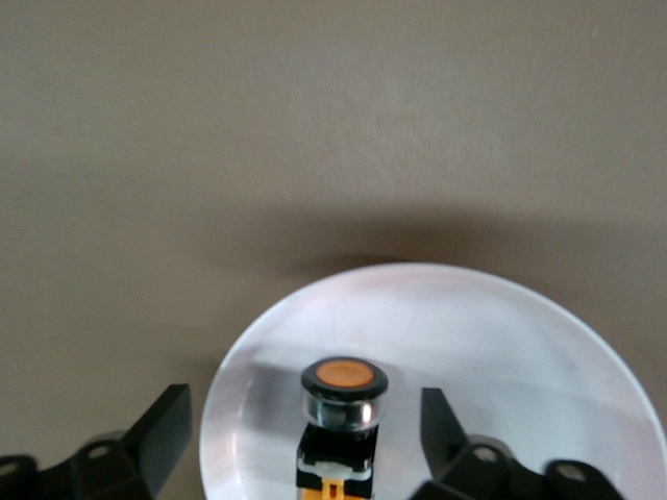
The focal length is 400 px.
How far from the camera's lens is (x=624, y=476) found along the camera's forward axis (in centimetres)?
15.3

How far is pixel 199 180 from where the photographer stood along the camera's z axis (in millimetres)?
176

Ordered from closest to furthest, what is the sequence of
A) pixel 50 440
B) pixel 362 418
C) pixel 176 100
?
pixel 362 418, pixel 176 100, pixel 50 440

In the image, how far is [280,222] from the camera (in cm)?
17.3

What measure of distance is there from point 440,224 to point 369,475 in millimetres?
101

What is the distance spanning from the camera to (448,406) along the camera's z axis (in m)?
0.132

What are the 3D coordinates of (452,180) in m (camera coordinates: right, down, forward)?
(0.046, -0.028, 0.158)

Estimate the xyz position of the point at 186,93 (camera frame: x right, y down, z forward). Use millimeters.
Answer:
(-64, -67, 170)

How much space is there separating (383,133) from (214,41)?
0.080m

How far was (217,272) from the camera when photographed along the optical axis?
0.182 metres

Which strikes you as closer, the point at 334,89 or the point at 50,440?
the point at 334,89

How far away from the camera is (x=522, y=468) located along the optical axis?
107 mm

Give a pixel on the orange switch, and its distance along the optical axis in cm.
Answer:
[343,418], 14.8 cm

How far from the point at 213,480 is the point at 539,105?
21.6cm

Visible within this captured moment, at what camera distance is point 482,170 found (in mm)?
155

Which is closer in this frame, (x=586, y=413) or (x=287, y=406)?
(x=586, y=413)

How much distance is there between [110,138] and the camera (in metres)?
0.180

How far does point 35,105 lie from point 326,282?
0.158 m
